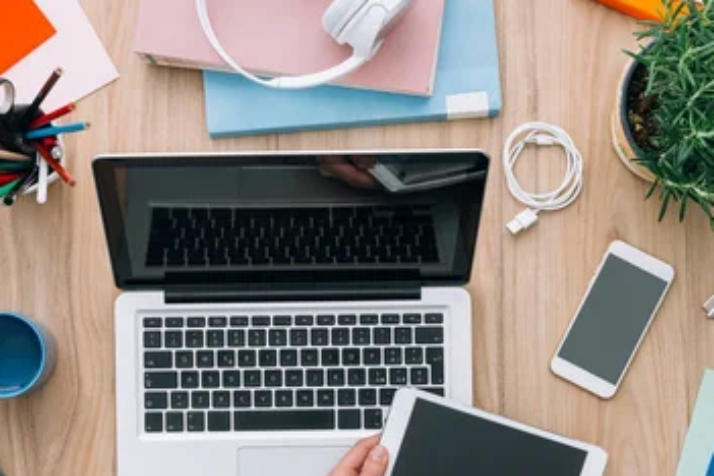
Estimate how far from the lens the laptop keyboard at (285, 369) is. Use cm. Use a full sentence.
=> The laptop keyboard at (285, 369) is at a depth of 111.9 cm.
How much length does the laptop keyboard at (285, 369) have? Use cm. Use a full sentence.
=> Along its longest axis, the laptop keyboard at (285, 369) measures 26.6 cm.
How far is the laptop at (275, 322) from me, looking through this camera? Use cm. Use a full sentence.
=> The range from the camera to the laptop at (275, 322) is 111.9 cm.
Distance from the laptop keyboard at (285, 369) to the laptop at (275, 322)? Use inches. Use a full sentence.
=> The Euclidean distance from the laptop at (275, 322) to the laptop keyboard at (285, 369) measures 1.7 in.
